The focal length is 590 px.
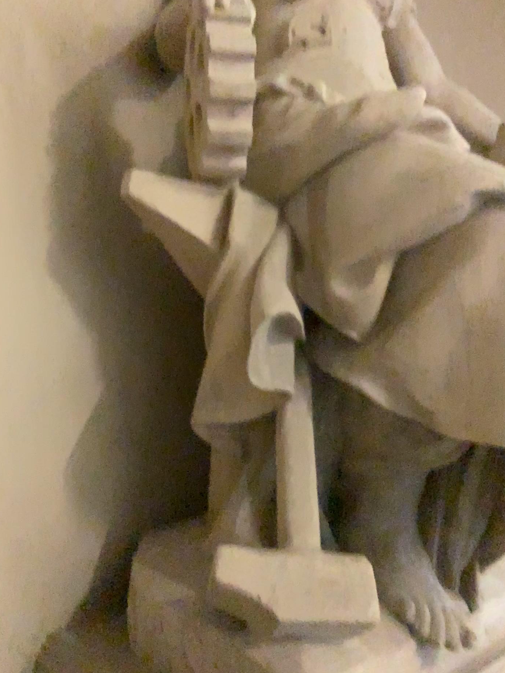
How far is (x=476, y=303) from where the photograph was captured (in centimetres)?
130

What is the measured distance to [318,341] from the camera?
161 centimetres

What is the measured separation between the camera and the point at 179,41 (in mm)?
1893

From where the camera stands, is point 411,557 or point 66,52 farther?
point 66,52

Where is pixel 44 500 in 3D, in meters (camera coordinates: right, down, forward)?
(-0.59, 0.47, 1.68)

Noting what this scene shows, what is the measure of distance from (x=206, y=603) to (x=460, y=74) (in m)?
3.11

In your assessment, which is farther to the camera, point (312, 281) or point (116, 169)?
point (116, 169)

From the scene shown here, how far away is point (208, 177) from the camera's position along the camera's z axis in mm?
1622

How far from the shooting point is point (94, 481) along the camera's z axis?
73.5 inches

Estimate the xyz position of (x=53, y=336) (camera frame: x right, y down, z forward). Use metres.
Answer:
(-0.58, 0.00, 1.71)

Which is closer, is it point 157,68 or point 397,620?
point 397,620

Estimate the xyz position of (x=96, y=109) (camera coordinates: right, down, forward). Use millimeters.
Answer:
(-508, -741, 1920)

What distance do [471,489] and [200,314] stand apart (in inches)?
47.5

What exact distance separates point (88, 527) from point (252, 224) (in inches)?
42.0

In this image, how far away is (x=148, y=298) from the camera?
2133 mm

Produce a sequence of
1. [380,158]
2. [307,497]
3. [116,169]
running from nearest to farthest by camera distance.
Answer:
[307,497] < [380,158] < [116,169]

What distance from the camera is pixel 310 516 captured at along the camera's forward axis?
1.35 m

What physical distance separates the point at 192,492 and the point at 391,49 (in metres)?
1.90

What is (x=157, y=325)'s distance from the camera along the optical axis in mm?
2165

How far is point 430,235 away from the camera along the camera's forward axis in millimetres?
1359

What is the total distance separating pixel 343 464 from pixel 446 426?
16.5 inches

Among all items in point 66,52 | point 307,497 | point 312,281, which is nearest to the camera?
point 307,497

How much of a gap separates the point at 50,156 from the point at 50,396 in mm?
698
